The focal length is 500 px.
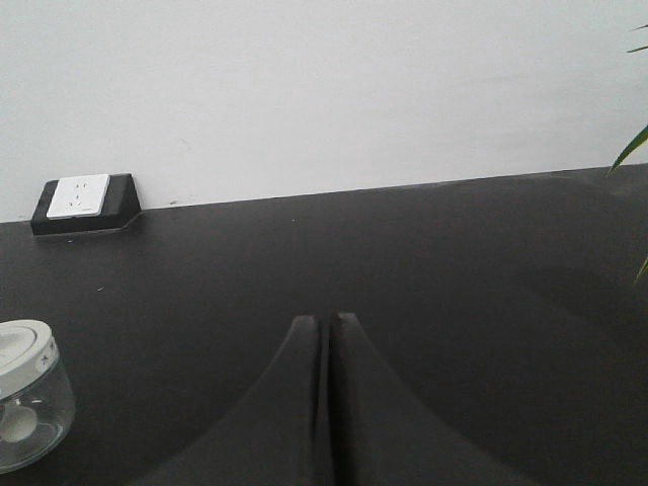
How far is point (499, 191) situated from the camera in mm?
818

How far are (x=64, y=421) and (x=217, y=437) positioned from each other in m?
0.35

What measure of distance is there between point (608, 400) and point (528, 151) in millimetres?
599

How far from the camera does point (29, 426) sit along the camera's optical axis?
335 millimetres

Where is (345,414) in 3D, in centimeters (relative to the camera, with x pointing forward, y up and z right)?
(8.1, -3.1, 0.3)

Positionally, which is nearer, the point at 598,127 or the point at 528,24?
the point at 528,24

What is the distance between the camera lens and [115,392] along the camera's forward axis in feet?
1.39

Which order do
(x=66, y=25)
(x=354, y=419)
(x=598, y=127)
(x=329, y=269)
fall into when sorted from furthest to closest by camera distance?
(x=598, y=127)
(x=66, y=25)
(x=329, y=269)
(x=354, y=419)

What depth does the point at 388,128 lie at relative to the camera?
858 mm

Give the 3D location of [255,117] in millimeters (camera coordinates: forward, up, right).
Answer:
(846, 182, -120)

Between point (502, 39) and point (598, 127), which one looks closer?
point (502, 39)

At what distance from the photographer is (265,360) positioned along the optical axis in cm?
44.4

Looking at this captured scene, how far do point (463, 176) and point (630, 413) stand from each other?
0.59 metres

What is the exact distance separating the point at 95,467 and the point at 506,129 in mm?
775

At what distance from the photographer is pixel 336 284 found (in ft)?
1.86

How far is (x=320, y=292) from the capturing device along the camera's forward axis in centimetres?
55.3

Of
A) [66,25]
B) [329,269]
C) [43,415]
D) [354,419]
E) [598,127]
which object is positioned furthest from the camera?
[598,127]

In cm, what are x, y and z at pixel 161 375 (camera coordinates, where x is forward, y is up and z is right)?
(43.8, -13.1, -14.4)

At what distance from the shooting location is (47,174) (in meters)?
0.88

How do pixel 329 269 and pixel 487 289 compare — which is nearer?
pixel 487 289

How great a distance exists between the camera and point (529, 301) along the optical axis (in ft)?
1.64

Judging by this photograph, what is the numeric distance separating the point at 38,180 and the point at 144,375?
59.9 centimetres

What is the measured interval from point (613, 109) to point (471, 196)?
300 millimetres
